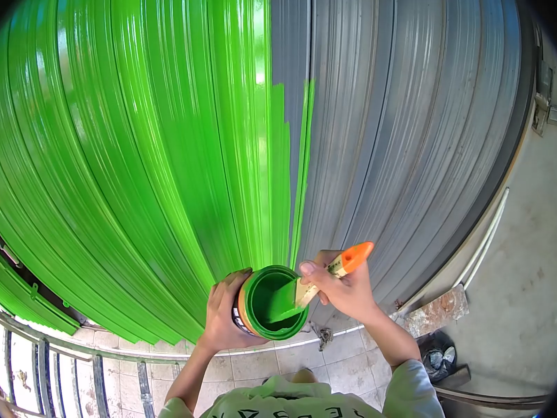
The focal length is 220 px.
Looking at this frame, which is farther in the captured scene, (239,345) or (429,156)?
(429,156)

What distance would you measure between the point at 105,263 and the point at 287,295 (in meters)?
0.573

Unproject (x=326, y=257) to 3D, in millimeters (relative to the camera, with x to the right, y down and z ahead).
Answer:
(52, 52, 225)

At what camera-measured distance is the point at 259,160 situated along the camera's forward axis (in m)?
0.372

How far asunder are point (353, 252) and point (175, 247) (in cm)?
48.8

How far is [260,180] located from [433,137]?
469 mm

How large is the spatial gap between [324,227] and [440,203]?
19.10 inches

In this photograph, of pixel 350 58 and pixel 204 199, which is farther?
pixel 204 199

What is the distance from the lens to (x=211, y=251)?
1.702ft

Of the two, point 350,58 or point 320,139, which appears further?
point 320,139

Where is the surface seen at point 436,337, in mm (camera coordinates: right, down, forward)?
(1221, 961, 1076)

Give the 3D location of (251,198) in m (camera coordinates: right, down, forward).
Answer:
(-0.056, -0.022, 0.447)

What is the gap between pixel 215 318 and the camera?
27.6 cm

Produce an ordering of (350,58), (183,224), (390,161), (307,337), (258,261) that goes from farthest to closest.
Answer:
1. (307,337)
2. (258,261)
3. (183,224)
4. (390,161)
5. (350,58)

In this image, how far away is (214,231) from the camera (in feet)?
1.602

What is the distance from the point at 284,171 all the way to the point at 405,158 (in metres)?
0.291

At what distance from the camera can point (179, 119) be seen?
11.63 inches

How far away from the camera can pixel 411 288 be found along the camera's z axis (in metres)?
1.168

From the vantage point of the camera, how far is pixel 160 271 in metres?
0.534

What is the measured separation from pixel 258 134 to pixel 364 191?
34.2 cm

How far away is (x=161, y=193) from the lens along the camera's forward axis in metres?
0.427

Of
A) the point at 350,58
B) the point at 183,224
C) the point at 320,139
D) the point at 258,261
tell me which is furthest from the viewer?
the point at 258,261

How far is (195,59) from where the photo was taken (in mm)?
256
